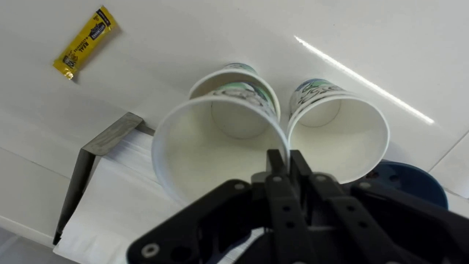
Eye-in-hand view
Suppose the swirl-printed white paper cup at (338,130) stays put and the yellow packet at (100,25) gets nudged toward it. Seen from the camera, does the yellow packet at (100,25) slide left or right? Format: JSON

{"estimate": "right"}

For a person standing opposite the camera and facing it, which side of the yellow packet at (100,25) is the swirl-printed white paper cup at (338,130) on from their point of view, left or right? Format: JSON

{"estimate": "left"}

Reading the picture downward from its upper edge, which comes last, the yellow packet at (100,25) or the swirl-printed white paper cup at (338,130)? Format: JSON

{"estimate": "the swirl-printed white paper cup"}

